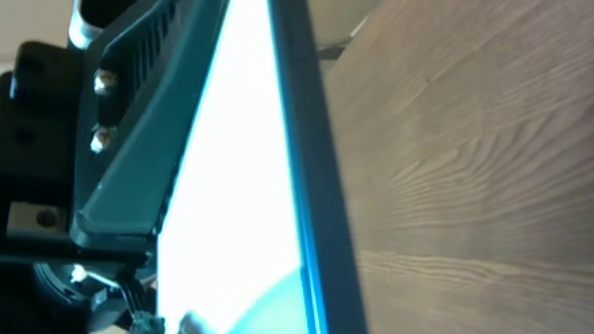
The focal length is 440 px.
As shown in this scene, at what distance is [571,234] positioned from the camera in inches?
14.13

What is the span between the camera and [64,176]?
127 millimetres

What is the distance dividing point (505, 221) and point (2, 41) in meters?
0.856

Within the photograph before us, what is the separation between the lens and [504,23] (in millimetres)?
417

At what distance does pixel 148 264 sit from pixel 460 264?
0.446m

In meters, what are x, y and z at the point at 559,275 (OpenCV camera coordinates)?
(0.210, 0.088, 0.373)

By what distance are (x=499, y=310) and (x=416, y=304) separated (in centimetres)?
17.8

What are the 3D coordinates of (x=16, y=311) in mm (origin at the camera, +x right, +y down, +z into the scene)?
(-132, 68, 191)

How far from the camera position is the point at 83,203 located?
4.18 inches

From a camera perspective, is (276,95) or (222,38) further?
(222,38)

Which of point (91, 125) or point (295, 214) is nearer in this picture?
point (295, 214)

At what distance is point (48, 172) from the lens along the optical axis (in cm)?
12.5

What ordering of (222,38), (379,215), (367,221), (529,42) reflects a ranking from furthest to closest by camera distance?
(367,221) > (379,215) > (529,42) > (222,38)

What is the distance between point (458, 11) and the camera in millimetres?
482

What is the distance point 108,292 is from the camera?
0.538ft

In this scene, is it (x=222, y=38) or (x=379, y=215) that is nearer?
(x=222, y=38)

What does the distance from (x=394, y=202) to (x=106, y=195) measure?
0.589 meters

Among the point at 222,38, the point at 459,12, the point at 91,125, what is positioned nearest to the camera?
the point at 222,38

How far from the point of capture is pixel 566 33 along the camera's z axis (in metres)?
0.354

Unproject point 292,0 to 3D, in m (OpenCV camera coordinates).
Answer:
(-0.001, -0.026, 0.070)

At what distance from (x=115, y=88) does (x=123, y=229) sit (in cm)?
4.1

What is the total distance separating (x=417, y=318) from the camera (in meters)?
0.613

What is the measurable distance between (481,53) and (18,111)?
1.402 feet
